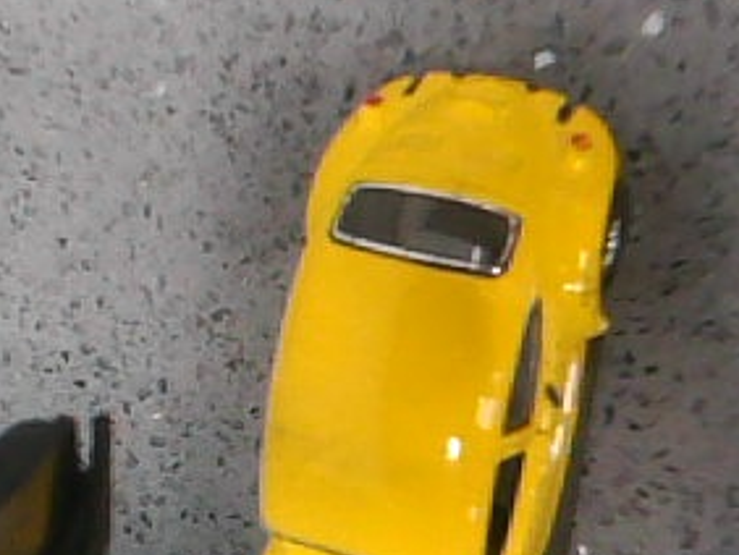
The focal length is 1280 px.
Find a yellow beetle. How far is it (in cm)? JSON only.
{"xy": [465, 229], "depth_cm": 17.4}
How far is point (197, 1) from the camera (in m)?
0.224
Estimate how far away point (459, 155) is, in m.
0.181
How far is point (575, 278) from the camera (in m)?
0.177
